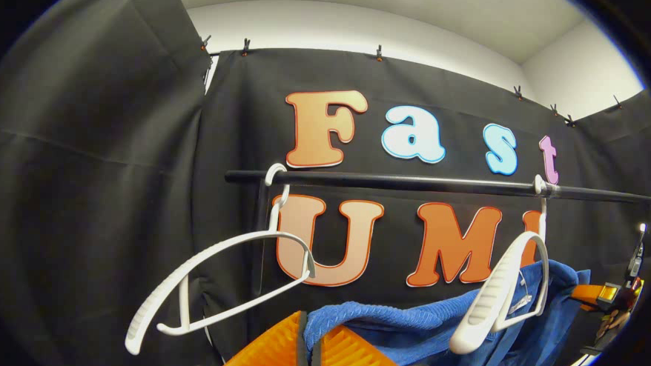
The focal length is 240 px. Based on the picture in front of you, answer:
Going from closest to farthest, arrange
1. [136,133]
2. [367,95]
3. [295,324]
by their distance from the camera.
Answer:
[295,324]
[136,133]
[367,95]

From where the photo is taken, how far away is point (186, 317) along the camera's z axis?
0.128m

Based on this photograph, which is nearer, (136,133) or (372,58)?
(136,133)

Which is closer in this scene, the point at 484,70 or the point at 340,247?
the point at 340,247

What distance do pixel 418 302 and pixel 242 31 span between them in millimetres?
1414

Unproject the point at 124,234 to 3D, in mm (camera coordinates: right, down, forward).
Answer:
(-452, 125, 378)

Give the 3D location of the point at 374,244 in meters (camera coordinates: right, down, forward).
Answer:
(0.149, 0.208, 0.683)

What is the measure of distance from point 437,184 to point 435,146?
578 millimetres

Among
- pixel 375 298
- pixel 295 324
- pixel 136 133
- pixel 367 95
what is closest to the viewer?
pixel 295 324

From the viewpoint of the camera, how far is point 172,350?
17.22 inches

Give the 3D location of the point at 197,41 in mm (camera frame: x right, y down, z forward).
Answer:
(-457, -611, 630)

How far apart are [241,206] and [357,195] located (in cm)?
37.4

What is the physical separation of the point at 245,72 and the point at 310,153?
46.1 centimetres

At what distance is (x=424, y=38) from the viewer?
2.883ft

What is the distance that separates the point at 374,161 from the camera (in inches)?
28.70

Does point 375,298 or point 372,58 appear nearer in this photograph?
point 375,298

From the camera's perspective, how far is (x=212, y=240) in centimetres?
67.6

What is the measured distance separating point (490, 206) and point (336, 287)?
0.622 meters

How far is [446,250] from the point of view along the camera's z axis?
2.200 feet

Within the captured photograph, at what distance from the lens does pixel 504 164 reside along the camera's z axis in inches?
28.25

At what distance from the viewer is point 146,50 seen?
38.0 centimetres

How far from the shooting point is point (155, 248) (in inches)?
19.19

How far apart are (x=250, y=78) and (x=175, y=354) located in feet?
3.726
